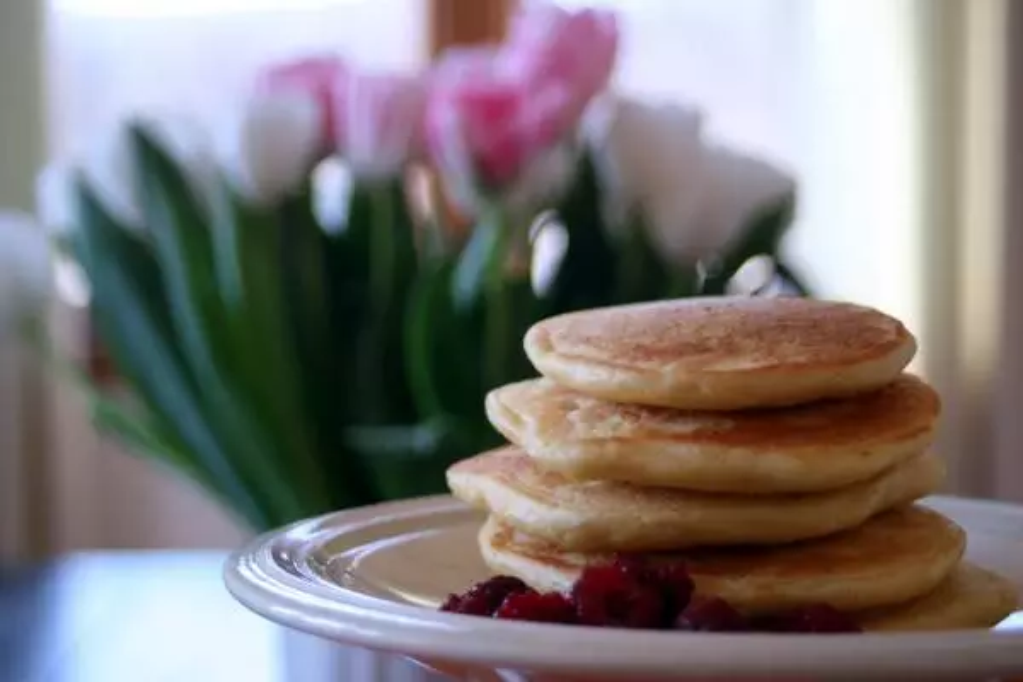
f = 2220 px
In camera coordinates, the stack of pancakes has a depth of forty-six centimetres.
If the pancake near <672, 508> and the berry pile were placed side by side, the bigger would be the pancake.
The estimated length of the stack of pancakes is twelve centimetres.
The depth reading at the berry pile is forty-four centimetres.
